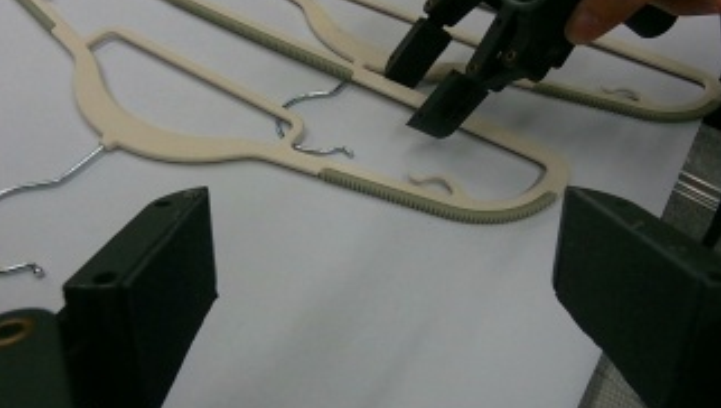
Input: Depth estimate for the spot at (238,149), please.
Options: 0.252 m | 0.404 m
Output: 0.252 m
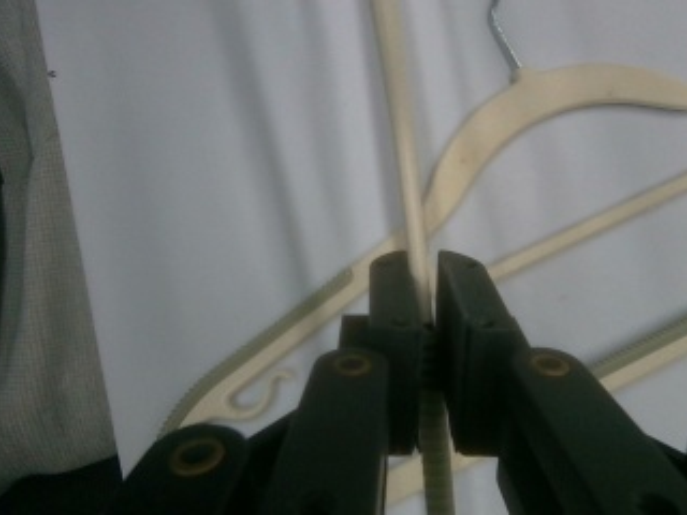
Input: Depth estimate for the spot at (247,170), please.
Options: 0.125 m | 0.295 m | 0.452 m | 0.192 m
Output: 0.192 m
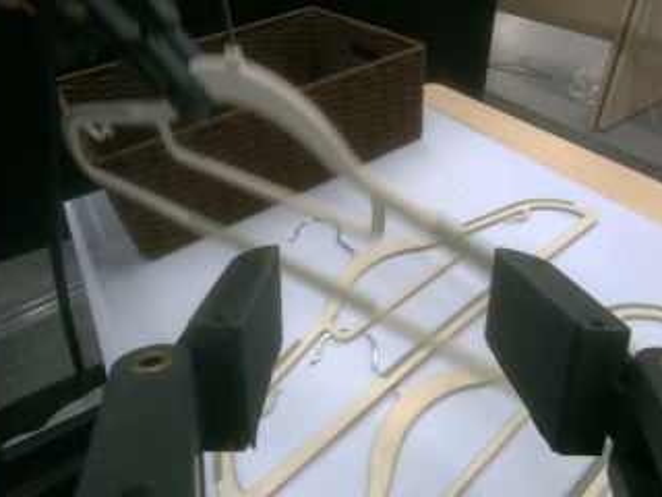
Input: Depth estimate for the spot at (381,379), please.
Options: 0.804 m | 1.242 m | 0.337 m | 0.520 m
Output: 0.337 m
